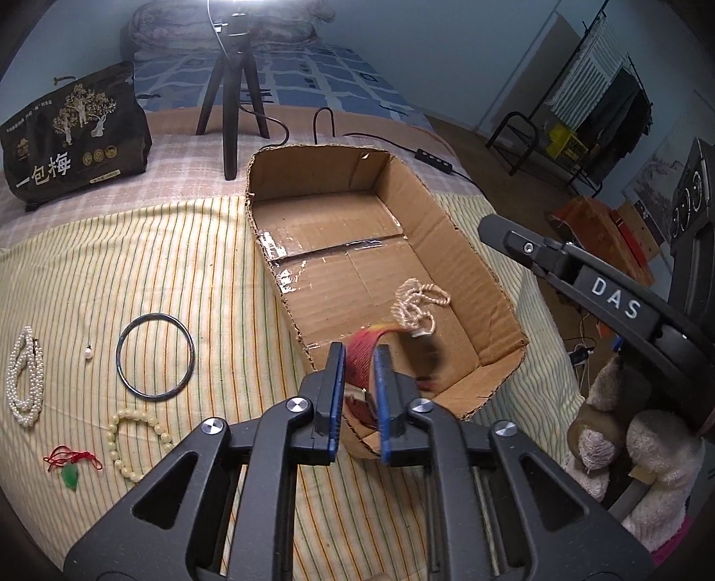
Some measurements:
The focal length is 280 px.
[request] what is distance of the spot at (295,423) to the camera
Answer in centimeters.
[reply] about 7.0 cm
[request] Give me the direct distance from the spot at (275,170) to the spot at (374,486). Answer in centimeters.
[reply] about 28.8 cm
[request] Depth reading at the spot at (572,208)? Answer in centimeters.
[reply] about 119.3 cm
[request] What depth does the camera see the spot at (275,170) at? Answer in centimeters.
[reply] about 24.4 cm
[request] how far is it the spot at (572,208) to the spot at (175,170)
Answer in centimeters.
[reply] about 175.1 cm
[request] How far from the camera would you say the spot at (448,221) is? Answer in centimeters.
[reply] about 25.6 cm
